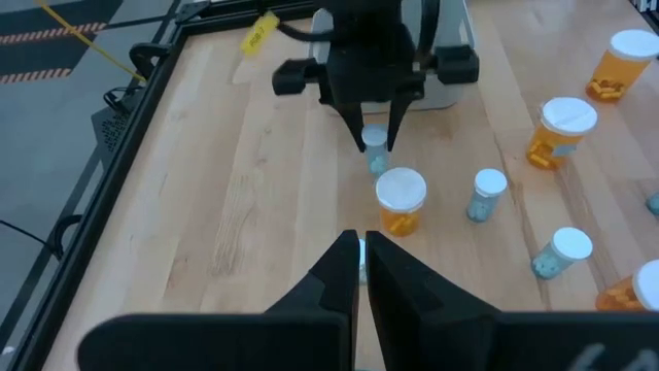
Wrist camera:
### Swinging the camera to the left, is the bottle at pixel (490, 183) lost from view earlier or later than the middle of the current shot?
Earlier

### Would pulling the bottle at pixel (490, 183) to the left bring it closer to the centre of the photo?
Yes

